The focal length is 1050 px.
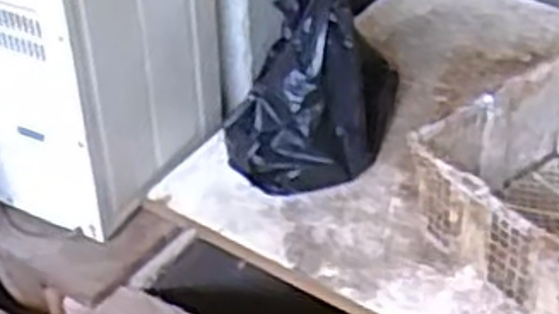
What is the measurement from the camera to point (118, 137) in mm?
1338

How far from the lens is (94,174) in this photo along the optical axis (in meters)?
1.331

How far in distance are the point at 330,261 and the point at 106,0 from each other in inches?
16.68

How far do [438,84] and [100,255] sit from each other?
0.595m

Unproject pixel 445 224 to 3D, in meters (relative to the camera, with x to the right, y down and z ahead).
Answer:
(0.205, 0.084, 1.290)

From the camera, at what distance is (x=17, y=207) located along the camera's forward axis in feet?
4.632

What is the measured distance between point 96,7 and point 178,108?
0.279m

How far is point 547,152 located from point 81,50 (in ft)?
2.189

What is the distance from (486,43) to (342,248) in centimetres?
55.8

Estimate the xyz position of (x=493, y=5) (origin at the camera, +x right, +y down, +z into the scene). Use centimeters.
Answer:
(37.0, -26.2, 180.1)

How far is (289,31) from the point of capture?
1.443m

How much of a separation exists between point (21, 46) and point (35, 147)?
16.7 cm

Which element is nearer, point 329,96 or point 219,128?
point 329,96

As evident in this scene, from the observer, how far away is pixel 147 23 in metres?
1.307

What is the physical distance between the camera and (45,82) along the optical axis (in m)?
1.283

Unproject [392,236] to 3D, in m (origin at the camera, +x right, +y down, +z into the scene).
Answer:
(0.147, 0.104, 1.362)

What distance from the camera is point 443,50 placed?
1.708m

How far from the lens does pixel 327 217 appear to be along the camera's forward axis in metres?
1.391

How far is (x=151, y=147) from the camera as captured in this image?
1.422m
